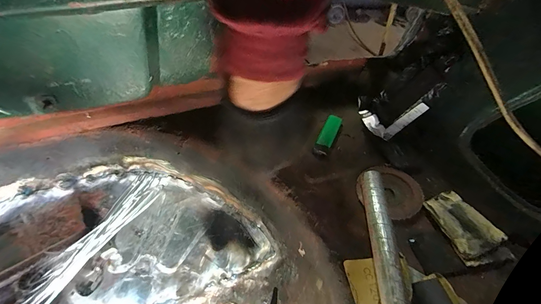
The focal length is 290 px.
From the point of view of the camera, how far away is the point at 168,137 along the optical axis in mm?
450

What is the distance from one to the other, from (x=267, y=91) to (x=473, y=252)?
0.980 feet

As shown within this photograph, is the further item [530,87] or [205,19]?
[205,19]

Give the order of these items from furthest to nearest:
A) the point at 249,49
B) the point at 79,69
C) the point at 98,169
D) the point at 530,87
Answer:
1. the point at 98,169
2. the point at 79,69
3. the point at 530,87
4. the point at 249,49

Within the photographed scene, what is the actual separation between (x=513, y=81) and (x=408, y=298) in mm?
252

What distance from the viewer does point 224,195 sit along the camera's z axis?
1.615ft

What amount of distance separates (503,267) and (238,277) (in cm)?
34.0

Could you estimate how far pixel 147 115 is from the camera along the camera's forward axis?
454 mm

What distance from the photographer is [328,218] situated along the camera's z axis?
1.184 ft

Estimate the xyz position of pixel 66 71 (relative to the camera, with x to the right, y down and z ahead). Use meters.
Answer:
(-0.243, -0.095, 0.343)

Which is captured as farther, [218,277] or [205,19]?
[218,277]

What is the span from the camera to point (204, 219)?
49.0 cm

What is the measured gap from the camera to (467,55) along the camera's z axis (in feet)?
1.10

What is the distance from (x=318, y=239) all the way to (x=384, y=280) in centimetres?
8.5

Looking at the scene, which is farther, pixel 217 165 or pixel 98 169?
pixel 98 169

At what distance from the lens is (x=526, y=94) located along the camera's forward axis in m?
0.31

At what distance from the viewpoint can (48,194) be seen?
1.584 ft

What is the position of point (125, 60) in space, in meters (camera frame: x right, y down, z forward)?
(-0.181, -0.115, 0.361)

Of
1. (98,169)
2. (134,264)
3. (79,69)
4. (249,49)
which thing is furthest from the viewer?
(98,169)

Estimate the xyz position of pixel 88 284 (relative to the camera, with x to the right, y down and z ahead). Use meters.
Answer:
(-0.260, 0.188, 0.410)

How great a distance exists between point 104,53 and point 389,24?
0.42 meters

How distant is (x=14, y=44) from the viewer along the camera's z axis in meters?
0.30

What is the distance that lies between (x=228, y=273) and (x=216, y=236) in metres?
0.06
